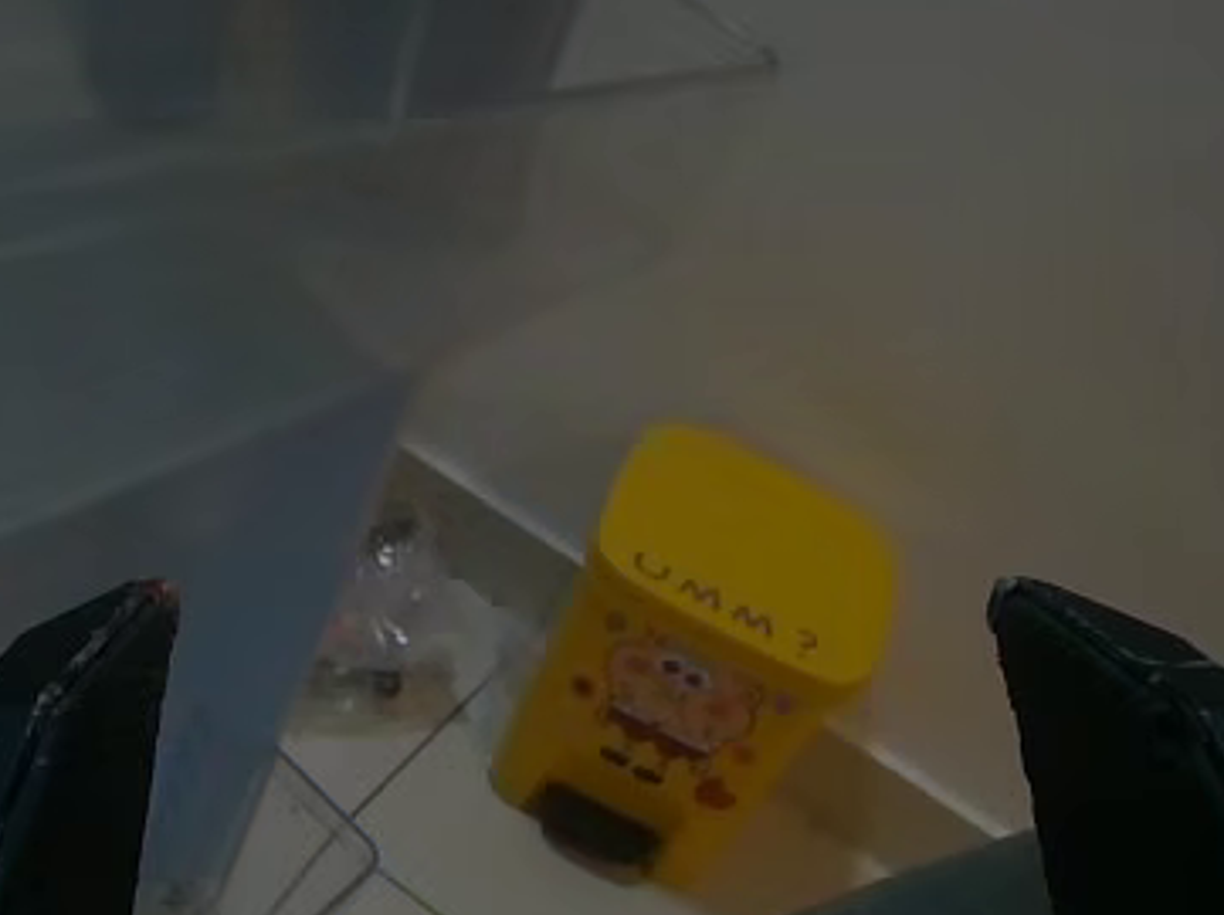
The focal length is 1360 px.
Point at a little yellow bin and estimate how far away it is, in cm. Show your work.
Location: (727, 645)
Endpoints: (569, 609), (827, 721)
Size in the image = √((827 - 569)² + (721 - 609)²) = 281 px
Actual size ≈ 20.1 cm
Distance from the camera = focal length · actual size / size in the image = 1360 · 20.1 / 281 = 97.3 cm
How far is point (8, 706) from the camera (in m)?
0.086
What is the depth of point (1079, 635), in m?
0.099
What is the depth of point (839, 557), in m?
1.044
